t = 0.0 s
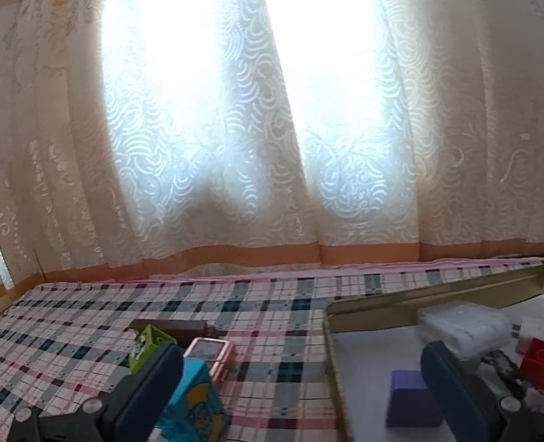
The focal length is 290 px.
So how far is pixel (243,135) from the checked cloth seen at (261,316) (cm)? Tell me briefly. About 21.9 centimetres, straight-line.
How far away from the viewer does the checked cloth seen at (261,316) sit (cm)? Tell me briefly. Close to 30.2 centimetres.
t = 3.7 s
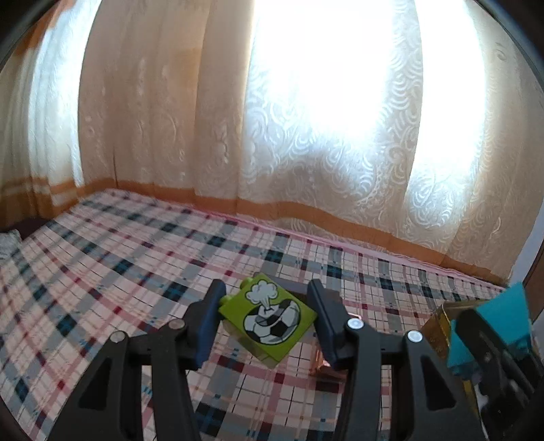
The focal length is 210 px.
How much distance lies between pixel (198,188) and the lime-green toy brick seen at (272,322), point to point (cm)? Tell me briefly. roughly 31.3 centimetres
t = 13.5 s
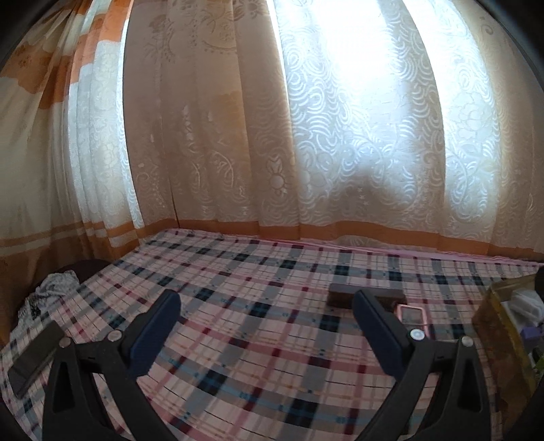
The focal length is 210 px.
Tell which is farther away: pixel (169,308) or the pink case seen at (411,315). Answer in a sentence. The farther one is the pink case seen at (411,315).
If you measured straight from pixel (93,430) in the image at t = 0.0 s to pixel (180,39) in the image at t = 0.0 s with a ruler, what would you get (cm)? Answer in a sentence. I'd say 43.3 centimetres.
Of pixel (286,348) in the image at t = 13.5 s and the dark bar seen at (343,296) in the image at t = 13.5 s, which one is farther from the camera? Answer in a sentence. The dark bar seen at (343,296) in the image at t = 13.5 s lies farther out.
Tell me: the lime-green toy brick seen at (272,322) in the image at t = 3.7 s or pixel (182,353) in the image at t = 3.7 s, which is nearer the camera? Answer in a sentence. The closer one is pixel (182,353) in the image at t = 3.7 s.
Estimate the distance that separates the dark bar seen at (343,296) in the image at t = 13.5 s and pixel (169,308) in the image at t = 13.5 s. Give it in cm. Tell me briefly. 18.9 centimetres or so.
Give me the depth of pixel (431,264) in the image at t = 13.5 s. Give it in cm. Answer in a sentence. I'd say 26.4 centimetres.
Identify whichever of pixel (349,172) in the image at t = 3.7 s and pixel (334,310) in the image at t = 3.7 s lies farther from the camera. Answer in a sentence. It's pixel (349,172) in the image at t = 3.7 s.
